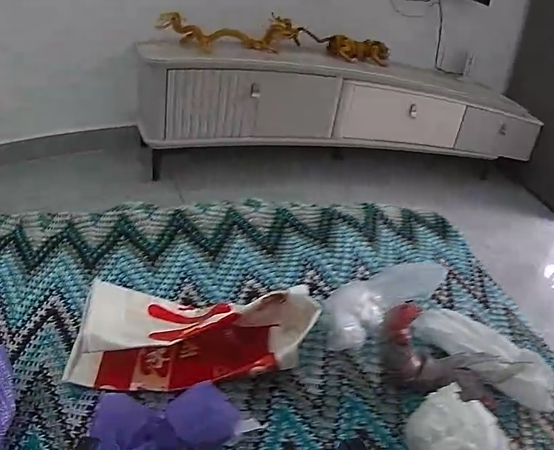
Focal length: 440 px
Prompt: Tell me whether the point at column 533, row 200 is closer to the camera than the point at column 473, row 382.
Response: no

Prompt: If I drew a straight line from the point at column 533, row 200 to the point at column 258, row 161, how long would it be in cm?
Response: ~140 cm

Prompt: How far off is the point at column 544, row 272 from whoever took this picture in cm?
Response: ~139 cm

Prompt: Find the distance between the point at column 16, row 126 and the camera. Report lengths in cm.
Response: ~137 cm

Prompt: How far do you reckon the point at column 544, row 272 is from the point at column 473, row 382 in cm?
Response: ~143 cm

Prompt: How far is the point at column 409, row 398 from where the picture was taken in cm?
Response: ~24 cm

